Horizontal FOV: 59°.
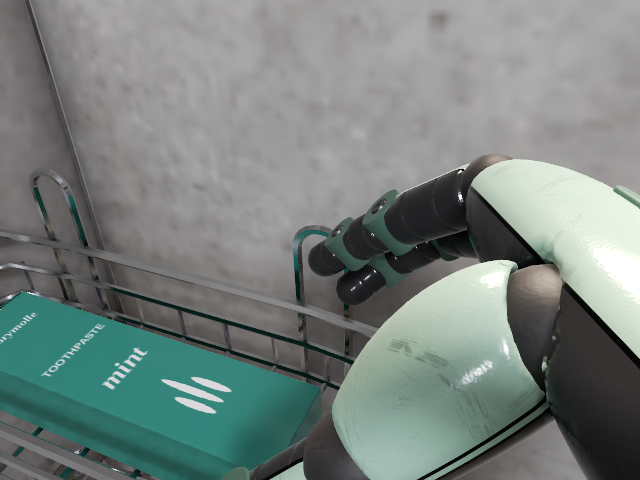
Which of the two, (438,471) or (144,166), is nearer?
(438,471)

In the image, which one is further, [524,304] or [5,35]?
[5,35]

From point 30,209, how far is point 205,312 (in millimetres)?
158

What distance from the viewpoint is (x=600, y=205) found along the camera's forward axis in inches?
3.22

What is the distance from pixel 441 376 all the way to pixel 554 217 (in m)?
0.029

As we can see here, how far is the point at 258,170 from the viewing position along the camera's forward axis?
33.4 centimetres

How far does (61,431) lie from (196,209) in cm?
16.3

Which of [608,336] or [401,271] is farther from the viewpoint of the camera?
[401,271]

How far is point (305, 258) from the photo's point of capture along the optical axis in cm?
35.7

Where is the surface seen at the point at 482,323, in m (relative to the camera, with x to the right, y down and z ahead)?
(0.022, 0.011, 0.075)

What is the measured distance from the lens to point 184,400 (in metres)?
0.229

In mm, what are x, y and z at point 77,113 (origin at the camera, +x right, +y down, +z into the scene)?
(-160, -83, 369)

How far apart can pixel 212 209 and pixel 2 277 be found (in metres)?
0.139

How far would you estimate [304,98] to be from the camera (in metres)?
0.295

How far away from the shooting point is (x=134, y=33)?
1.039 ft

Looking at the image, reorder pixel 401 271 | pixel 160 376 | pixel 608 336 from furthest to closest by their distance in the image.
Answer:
1. pixel 160 376
2. pixel 401 271
3. pixel 608 336

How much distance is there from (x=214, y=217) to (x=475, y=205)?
28.4 cm

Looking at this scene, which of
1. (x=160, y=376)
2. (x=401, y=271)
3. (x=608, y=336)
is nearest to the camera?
(x=608, y=336)

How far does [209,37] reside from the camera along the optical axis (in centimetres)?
29.9

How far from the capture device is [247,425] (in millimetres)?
218

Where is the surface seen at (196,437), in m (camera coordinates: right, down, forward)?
(-0.047, 0.076, 0.215)

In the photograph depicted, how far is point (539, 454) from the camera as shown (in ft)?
1.203

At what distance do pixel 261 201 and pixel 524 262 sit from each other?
0.889ft
